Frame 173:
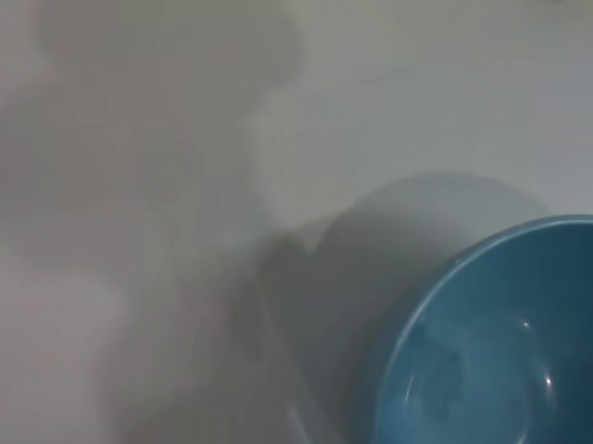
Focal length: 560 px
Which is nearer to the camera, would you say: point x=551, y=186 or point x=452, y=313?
Point x=452, y=313.
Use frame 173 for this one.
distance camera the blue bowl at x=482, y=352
22.5 cm.
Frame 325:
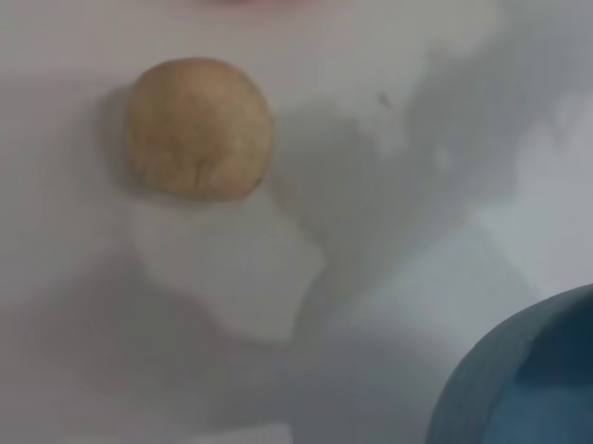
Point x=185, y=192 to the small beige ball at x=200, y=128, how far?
2.7 cm.
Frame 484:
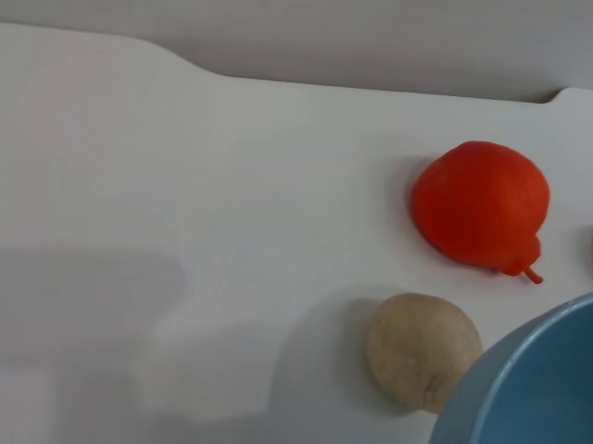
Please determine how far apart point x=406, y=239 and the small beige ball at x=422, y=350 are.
9.8 cm.
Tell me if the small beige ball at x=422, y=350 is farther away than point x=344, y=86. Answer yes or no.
No.
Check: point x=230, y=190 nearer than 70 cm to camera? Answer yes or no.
Yes.
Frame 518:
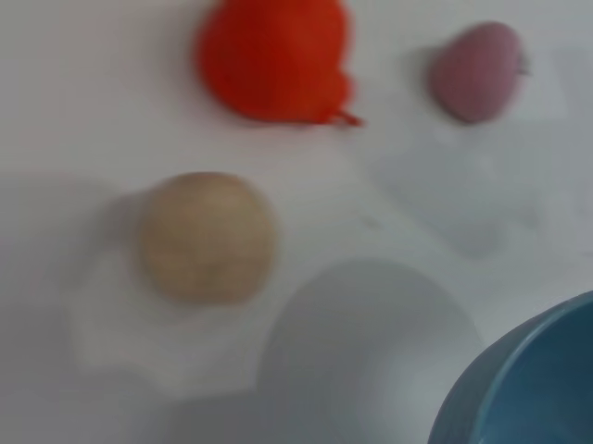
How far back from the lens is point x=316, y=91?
29.1 cm.
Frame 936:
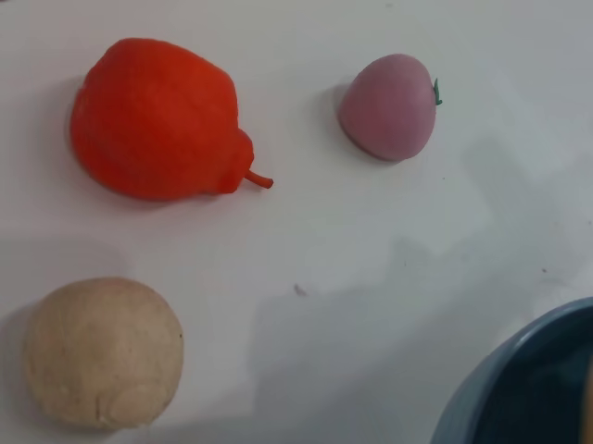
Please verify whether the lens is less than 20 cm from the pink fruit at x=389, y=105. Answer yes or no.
No.
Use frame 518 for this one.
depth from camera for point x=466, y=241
34.4 cm.
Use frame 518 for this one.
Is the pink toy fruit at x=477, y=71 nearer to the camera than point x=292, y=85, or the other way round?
Point x=292, y=85.
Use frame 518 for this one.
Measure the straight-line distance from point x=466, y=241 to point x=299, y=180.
11.3 cm.
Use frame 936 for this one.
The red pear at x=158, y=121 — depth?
24.1 cm.
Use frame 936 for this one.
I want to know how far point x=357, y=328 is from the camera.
29.7 cm.
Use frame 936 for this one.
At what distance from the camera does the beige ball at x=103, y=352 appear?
20.2 cm.
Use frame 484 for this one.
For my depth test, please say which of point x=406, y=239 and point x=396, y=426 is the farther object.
Point x=406, y=239.
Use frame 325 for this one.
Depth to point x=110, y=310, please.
22.8 cm.
